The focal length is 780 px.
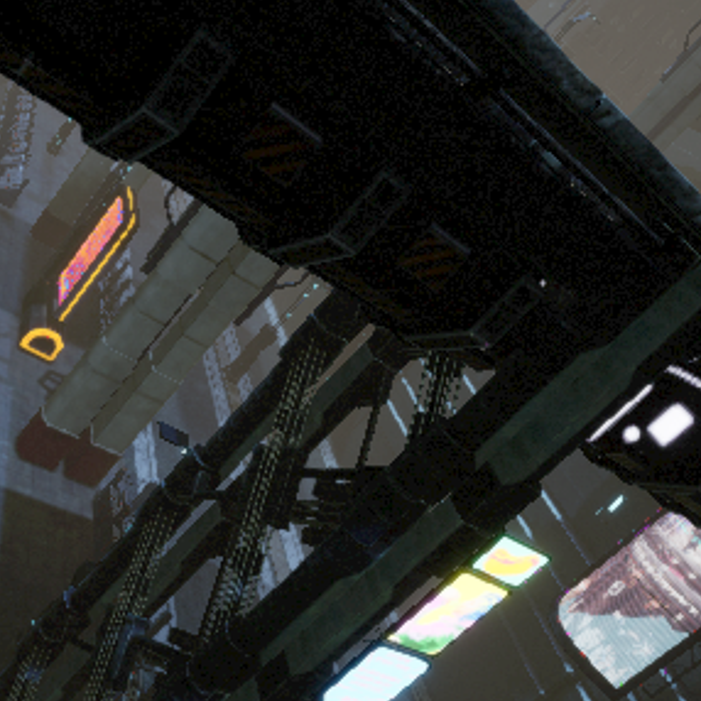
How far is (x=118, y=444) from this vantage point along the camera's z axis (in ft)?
58.7

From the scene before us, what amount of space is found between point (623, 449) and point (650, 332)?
3.70 feet

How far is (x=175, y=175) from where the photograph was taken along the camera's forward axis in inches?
183

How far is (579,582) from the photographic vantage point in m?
20.1

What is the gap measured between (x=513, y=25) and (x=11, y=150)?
1155 inches

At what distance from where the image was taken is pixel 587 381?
7117 mm

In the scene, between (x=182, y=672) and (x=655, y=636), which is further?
(x=655, y=636)

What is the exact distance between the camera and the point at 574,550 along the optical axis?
69.3ft

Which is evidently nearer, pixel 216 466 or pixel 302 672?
pixel 302 672

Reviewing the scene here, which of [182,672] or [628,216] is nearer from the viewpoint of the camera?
[628,216]

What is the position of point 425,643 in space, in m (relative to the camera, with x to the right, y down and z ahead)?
(0.74, 3.11, 8.65)

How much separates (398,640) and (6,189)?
2274 cm

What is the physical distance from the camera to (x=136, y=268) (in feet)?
97.6

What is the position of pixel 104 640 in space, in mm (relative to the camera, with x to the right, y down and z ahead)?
(-3036, 3527, 9405)

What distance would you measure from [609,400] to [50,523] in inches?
527

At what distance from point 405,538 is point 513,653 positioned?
49.0 ft

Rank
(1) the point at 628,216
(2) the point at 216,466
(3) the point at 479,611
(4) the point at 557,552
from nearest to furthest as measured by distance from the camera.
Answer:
(1) the point at 628,216
(3) the point at 479,611
(2) the point at 216,466
(4) the point at 557,552

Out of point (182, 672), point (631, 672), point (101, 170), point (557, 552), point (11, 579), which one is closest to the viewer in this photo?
point (182, 672)

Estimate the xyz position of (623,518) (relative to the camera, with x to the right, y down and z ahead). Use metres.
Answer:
(6.69, 4.16, 20.82)

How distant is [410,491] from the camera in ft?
22.8

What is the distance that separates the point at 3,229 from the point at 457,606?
21.6 m

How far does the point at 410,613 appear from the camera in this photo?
8229mm

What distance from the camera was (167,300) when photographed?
16103mm
